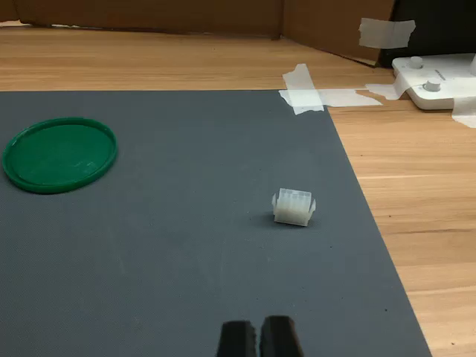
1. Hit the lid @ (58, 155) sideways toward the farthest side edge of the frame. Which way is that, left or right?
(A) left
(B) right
(B)
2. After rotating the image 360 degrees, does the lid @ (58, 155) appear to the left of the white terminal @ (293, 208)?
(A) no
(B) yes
(B)
